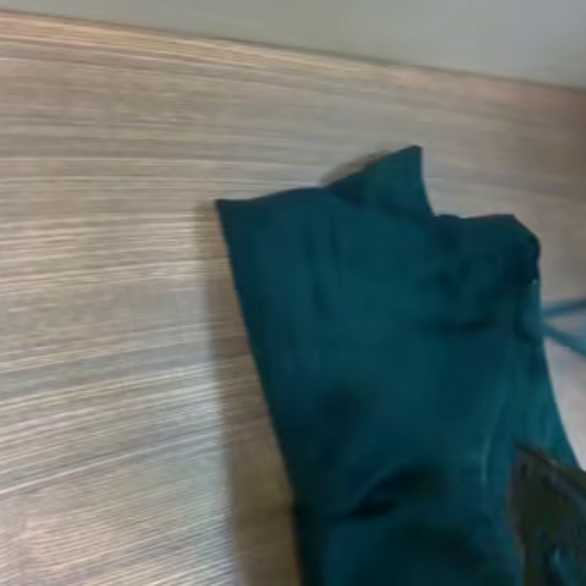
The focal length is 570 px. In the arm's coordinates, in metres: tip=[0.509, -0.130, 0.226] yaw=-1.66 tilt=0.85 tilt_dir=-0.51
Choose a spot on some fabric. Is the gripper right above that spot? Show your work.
Fabric: at (386, 289)
Going straight down, the gripper lands at: (38, 452)
Offset right in the picture ≈ 0.208 m
Offset up in the picture ≈ 0.106 m
Picture right, in the arm's axes = (cos(yaw), sin(yaw)) = (cos(-1.66), sin(-1.66)) = (-0.089, -0.996)
Picture up, in the arm's axes = (-sin(yaw), cos(yaw)) = (0.996, -0.089)
Move = offset right · picture right + offset up · picture up = 0.208 · (-0.089, -0.996) + 0.106 · (0.996, -0.089) = (0.087, -0.217) m
New position = tip + move = (0.509, -0.130) + (0.087, -0.217) = (0.596, -0.347) m
Distance to move = √(0.087² + (-0.217)²) = 0.234 m
Lined up (within 0.02 m)? 0.234 ≥ 0.02, so no
